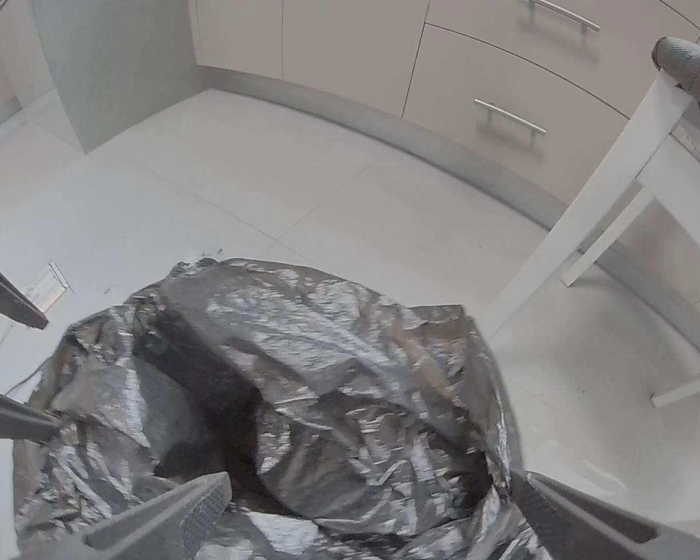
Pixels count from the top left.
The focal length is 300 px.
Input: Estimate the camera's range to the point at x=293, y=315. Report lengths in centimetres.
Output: Roughly 14.4 centimetres
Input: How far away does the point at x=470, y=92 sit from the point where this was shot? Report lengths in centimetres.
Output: Roughly 53.8 centimetres
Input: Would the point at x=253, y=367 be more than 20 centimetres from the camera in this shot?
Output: No
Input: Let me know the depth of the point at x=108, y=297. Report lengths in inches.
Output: Roughly 17.3 inches
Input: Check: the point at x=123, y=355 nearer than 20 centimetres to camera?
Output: Yes
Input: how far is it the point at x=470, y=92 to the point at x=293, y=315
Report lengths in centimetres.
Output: Roughly 62.7 centimetres
